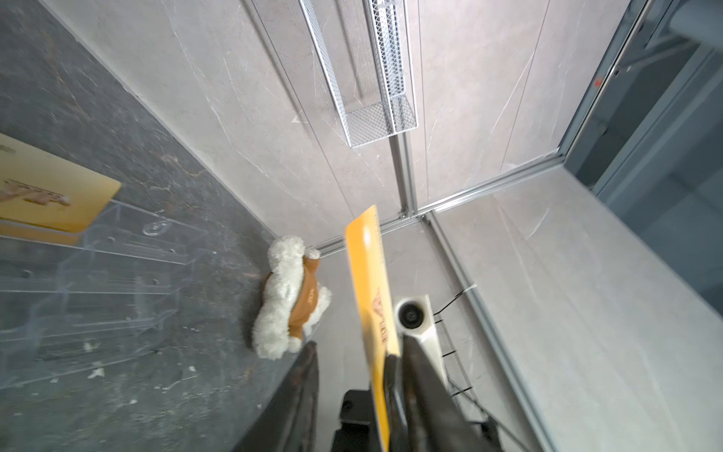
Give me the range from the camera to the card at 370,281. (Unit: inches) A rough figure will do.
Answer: Approx. 4 inches.
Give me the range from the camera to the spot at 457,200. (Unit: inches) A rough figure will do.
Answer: Approx. 34 inches.
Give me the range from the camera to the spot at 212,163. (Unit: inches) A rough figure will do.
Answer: Approx. 21 inches.
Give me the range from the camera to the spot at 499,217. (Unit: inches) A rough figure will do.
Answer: Approx. 33 inches.
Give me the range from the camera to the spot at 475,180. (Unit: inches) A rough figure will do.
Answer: Approx. 33 inches.
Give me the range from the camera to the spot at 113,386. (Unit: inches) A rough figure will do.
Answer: Approx. 10 inches.
